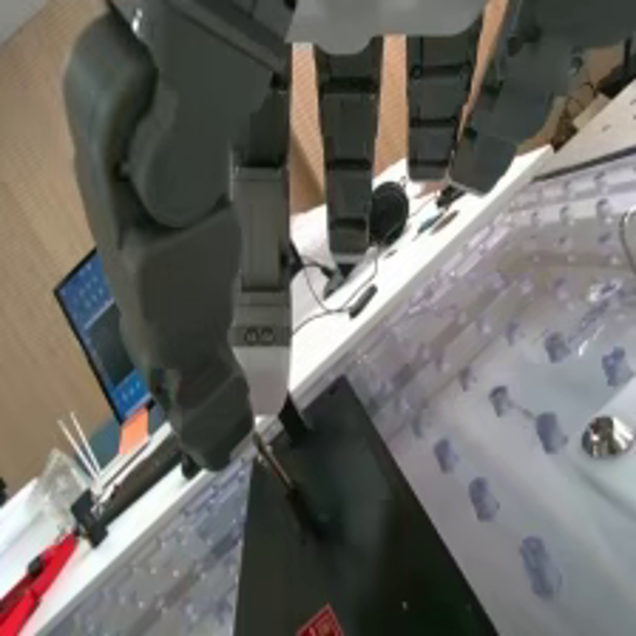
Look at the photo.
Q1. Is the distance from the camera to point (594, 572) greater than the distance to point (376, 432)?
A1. no

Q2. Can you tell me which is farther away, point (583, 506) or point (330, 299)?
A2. point (330, 299)

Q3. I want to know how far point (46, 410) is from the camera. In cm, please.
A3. 254.5

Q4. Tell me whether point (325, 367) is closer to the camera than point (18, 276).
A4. yes

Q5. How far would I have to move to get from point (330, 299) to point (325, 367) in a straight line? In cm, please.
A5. 30.6

